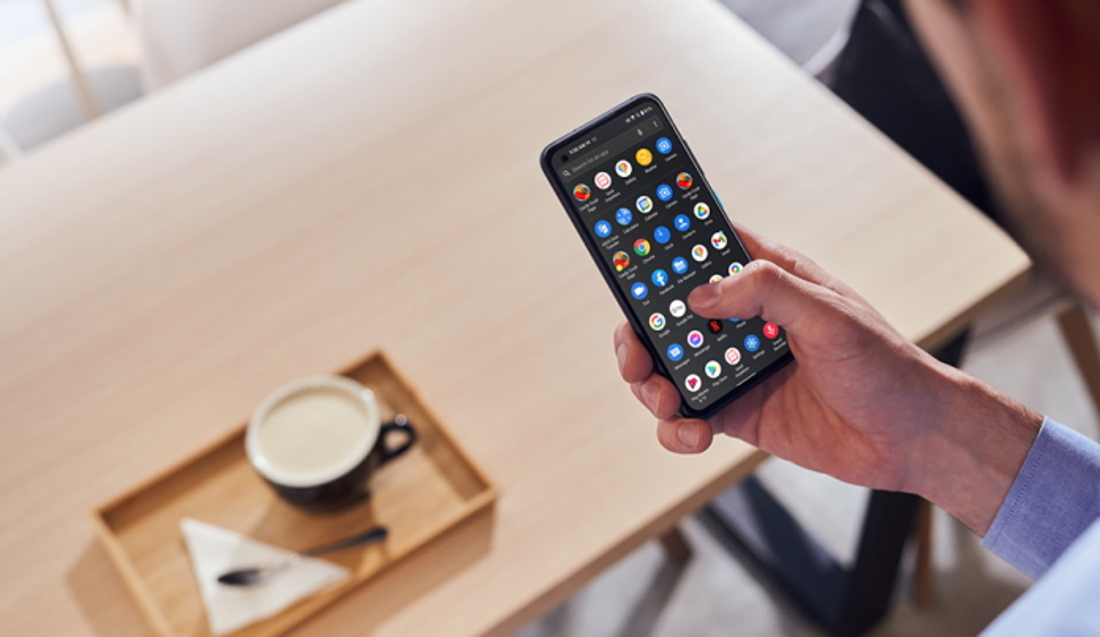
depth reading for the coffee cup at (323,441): 1.21m.
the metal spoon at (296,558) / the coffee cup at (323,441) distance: 0.08m.
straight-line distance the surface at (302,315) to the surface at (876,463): 0.45m.
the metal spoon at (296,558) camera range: 1.19m.
